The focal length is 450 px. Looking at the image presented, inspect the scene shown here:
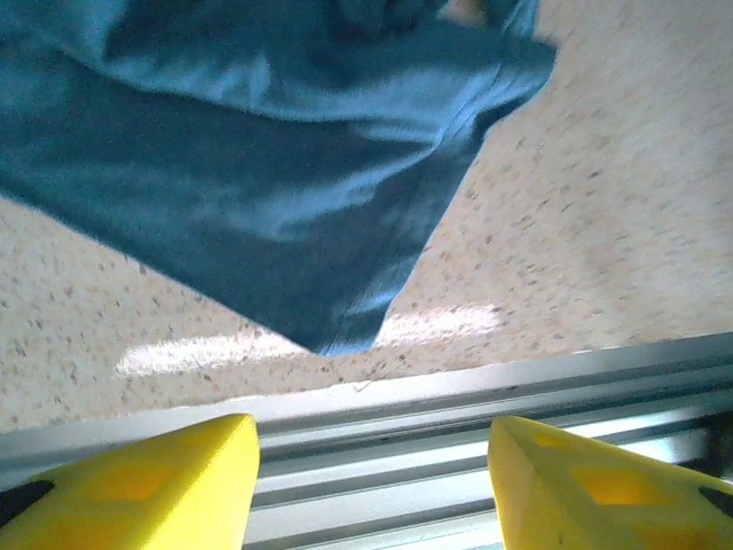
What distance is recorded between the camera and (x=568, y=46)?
0.207 meters

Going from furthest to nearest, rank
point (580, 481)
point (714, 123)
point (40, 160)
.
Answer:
1. point (714, 123)
2. point (40, 160)
3. point (580, 481)

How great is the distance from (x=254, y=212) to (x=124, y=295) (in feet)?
0.224

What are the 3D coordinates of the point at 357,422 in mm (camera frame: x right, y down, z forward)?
(-4, 76, 229)

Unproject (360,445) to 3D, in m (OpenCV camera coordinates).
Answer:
(-0.003, 0.089, 0.233)

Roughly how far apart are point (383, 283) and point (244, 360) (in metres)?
0.075

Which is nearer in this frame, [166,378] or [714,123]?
[166,378]

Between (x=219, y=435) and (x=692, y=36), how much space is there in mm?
275

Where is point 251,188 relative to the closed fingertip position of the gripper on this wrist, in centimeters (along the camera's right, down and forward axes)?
(-5.0, -7.1, 9.6)

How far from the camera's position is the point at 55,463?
206mm

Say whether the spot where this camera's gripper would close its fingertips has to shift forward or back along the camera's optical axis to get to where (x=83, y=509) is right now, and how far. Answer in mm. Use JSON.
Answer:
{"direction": "back", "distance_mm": 35}

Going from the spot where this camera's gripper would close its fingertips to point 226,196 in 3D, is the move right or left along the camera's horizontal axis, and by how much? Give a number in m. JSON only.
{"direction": "left", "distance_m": 0.061}

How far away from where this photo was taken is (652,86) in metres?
0.220

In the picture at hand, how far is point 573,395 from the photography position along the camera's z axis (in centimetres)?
25.1

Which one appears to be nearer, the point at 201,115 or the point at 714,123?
the point at 201,115

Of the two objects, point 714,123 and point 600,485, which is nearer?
point 600,485

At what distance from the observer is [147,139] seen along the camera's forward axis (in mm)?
177

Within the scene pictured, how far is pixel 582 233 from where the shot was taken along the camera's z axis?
23.0cm

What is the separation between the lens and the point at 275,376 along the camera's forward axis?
0.216m

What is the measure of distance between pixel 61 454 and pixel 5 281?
84 millimetres

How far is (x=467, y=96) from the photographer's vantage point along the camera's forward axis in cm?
16.9

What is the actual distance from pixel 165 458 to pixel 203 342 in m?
0.141

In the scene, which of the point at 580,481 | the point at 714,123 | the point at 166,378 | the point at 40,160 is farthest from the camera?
the point at 714,123

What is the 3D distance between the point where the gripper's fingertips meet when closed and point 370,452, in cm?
15.4

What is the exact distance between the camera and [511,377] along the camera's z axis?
241mm

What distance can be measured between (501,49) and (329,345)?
14.0 centimetres

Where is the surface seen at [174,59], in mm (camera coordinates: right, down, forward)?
(-68, -76, 156)
